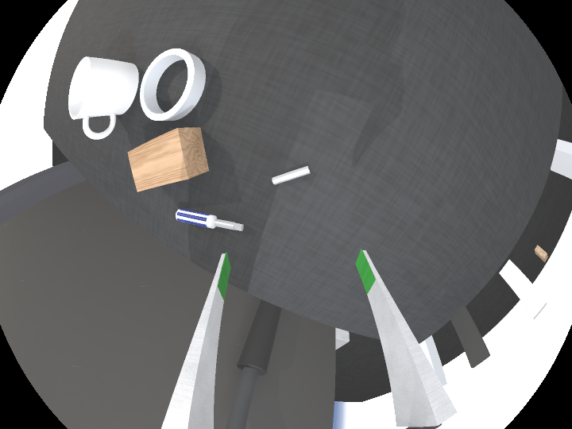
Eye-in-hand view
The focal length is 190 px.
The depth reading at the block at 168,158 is 17 cm.
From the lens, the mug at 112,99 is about 15 cm away.
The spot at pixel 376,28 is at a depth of 12 cm.
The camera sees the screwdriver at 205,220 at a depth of 22 cm.
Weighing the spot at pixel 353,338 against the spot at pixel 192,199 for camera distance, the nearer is the spot at pixel 192,199.
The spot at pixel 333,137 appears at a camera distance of 18 cm.
